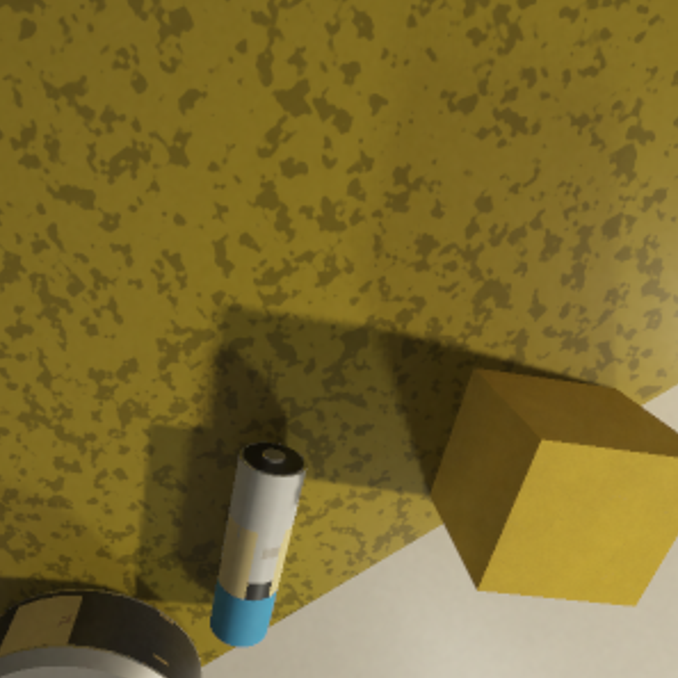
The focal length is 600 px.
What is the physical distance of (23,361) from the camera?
169 millimetres

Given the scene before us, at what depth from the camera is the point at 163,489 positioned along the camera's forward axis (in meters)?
0.19

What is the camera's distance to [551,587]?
0.534ft

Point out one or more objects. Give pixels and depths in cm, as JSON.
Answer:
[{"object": "battery", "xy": [256, 542], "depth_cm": 17.5}, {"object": "block", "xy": [565, 489], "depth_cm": 15.2}]

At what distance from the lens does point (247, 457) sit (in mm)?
175

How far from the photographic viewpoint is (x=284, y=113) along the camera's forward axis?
16.1 centimetres

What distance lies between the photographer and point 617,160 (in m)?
0.18

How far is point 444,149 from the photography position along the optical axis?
170mm

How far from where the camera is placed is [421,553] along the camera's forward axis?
0.21 metres
